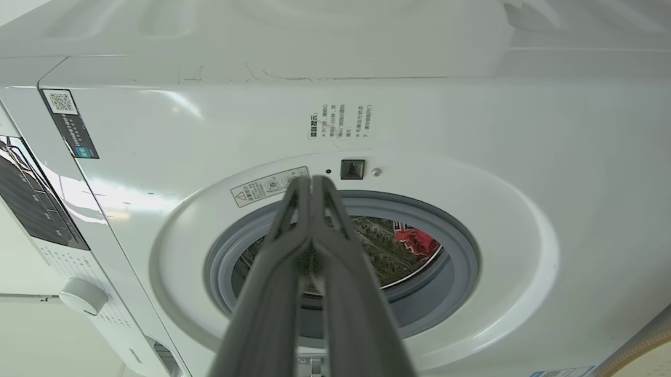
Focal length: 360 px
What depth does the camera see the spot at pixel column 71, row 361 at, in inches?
47.5 inches or so.
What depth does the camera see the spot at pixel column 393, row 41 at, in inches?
12.2 inches or so.
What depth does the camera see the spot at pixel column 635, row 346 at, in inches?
17.2 inches or so.
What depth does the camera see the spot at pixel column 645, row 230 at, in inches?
15.5 inches or so.
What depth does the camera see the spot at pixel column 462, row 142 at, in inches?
11.7 inches or so.
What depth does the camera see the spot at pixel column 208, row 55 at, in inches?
11.1 inches or so.
